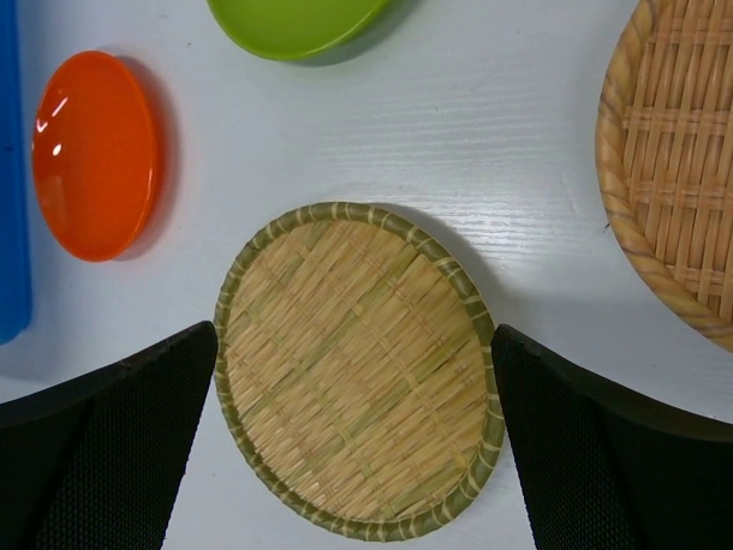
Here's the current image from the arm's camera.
Estimate how far the orange plate at column 97, row 156 lies from the spot at pixel column 133, row 402 in the physical scene.

Looks like 322 mm.

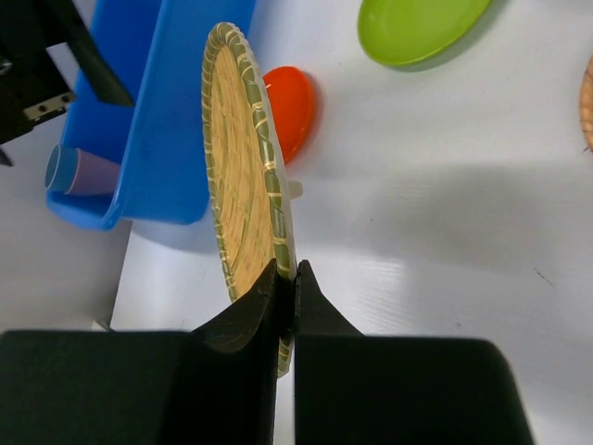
Estimate how far the bin at column 167, row 120 lies from the orange plate at column 292, row 107 in the physical scene.

Looks like 169 mm.

